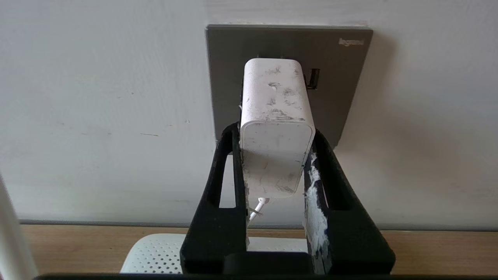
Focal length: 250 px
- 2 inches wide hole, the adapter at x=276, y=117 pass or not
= Yes.
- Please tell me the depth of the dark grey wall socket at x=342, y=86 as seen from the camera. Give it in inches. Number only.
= 6.3
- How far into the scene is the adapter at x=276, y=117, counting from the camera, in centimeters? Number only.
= 10.3
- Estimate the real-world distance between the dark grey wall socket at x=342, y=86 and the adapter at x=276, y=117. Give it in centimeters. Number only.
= 8.0
